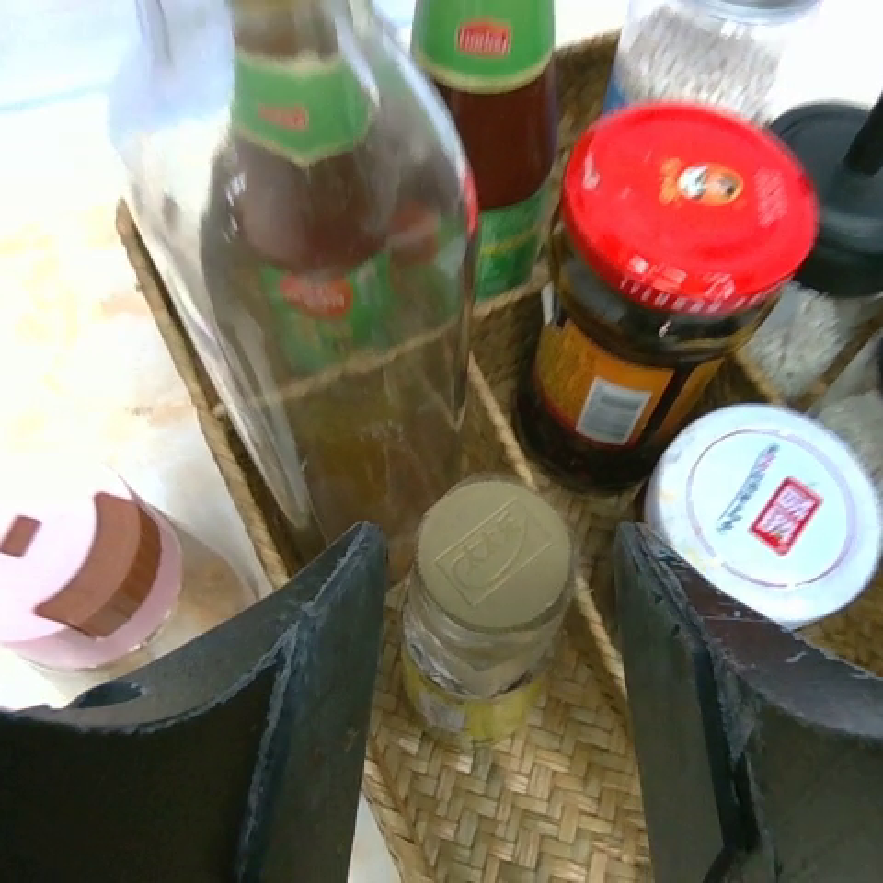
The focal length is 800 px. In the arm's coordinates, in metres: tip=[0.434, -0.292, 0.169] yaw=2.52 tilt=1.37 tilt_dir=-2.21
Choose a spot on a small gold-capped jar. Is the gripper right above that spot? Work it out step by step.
Small gold-capped jar: at (493, 552)
Where the gripper would land: (498, 544)
Error right in the image ≈ -0.001 m
Error up in the image ≈ -0.006 m
Image right, in the arm's axes = (cos(yaw), sin(yaw)) = (cos(2.52), sin(2.52)) = (-0.813, 0.582)
Image up, in the arm's axes = (-sin(yaw), cos(yaw)) = (-0.582, -0.813)
Move = error right × image right + error up × image up = -0.001 × (-0.813, 0.582) + (-0.006) × (-0.582, -0.813) = (0.004, 0.004) m
New position = tip + move = (0.434, -0.292) + (0.004, 0.004) = (0.438, -0.288) m
Length of the move = √(0.004² + 0.004²) = 0.006 m
Lined up (within 0.02 m)? 0.006 < 0.02, so yes
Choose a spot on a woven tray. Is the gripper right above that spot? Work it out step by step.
Woven tray: at (516, 810)
Where the gripper would land: (498, 544)
Error right in the image ≈ 0.016 m
Error up in the image ≈ -0.036 m
Image right, in the arm's axes = (cos(yaw), sin(yaw)) = (cos(2.52), sin(2.52)) = (-0.813, 0.582)
Image up, in the arm's axes = (-sin(yaw), cos(yaw)) = (-0.582, -0.813)
Move = error right × image right + error up × image up = 0.016 × (-0.813, 0.582) + (-0.036) × (-0.582, -0.813) = (0.008, 0.039) m
New position = tip + move = (0.434, -0.292) + (0.008, 0.039) = (0.442, -0.253) m
Length of the move = √(0.008² + 0.039²) = 0.040 m
Lined up (within 0.02 m)? 0.040 ≥ 0.02, so no
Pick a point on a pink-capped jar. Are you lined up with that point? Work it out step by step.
Pink-capped jar: at (65, 580)
Where the gripper would land: (498, 544)
Error right in the image ≈ -0.096 m
Error up in the image ≈ 0.003 m
Image right, in the arm's axes = (cos(yaw), sin(yaw)) = (cos(2.52), sin(2.52)) = (-0.813, 0.582)
Image up, in the arm's axes = (-sin(yaw), cos(yaw)) = (-0.582, -0.813)
Move = error right × image right + error up × image up = -0.096 × (-0.813, 0.582) + 0.003 × (-0.582, -0.813) = (0.076, -0.058) m
New position = tip + move = (0.434, -0.292) + (0.076, -0.058) = (0.510, -0.350) m
Length of the move = √(0.076² + (-0.058)²) = 0.096 m
Lined up (within 0.02 m)? 0.096 ≥ 0.02, so no
